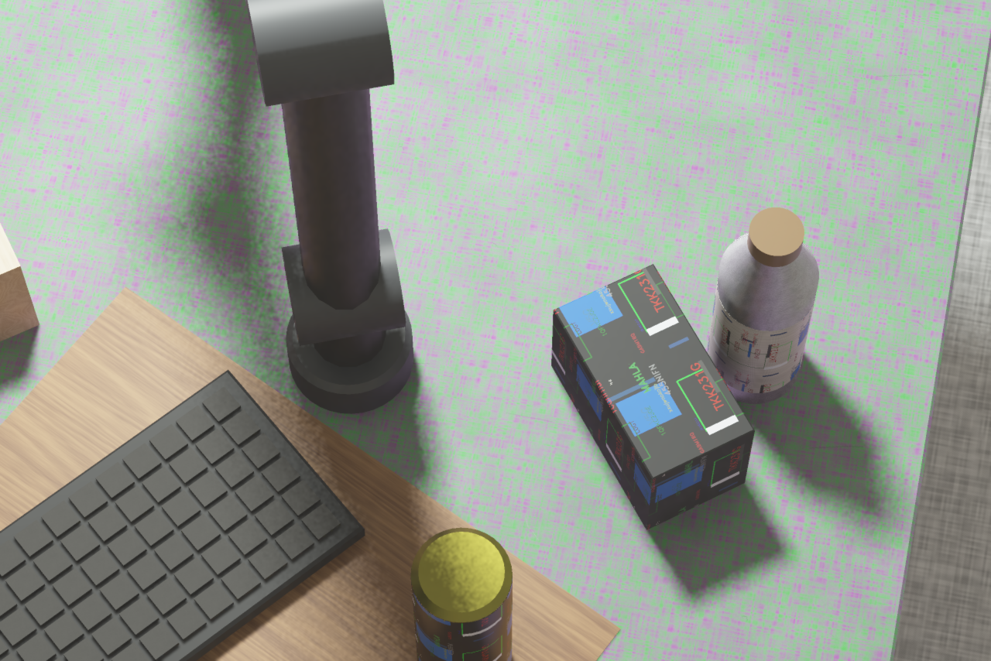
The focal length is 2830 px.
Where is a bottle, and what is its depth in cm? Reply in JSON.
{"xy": [763, 307], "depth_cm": 155.8}
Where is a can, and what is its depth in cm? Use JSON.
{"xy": [462, 597], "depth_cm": 146.5}
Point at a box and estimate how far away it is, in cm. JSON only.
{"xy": [650, 396], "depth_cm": 158.3}
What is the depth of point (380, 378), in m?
1.633
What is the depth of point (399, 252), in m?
1.708
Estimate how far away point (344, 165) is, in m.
1.402
